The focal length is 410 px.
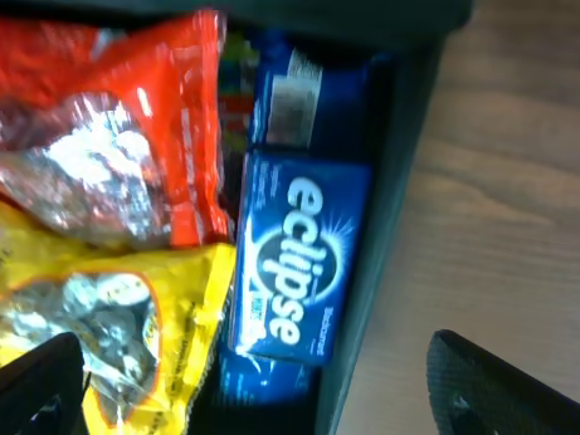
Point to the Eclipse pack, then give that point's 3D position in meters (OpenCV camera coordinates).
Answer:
[298, 262], at (0.003, 0.015, 0.136)

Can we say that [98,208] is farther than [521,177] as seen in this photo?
No

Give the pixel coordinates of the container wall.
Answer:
(385, 242)

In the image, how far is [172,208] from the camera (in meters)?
0.14

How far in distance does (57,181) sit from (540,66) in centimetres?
19.0

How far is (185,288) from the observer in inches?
6.03

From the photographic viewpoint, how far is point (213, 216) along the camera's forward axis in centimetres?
14.8

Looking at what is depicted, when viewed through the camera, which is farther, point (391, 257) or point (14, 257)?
point (391, 257)

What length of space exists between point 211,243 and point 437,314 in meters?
0.12

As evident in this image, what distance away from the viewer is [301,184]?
12.8 cm

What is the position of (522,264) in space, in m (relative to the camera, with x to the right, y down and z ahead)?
(0.106, 0.022, 0.198)

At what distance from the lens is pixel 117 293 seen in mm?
151

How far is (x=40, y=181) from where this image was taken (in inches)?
5.53

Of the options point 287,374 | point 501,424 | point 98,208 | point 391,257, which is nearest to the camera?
point 501,424

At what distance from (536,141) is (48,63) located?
19.3 centimetres

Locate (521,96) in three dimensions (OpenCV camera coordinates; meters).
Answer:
(0.093, -0.049, 0.174)

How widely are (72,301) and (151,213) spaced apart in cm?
4.9

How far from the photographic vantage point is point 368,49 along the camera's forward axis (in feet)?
0.42

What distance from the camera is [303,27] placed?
0.12m
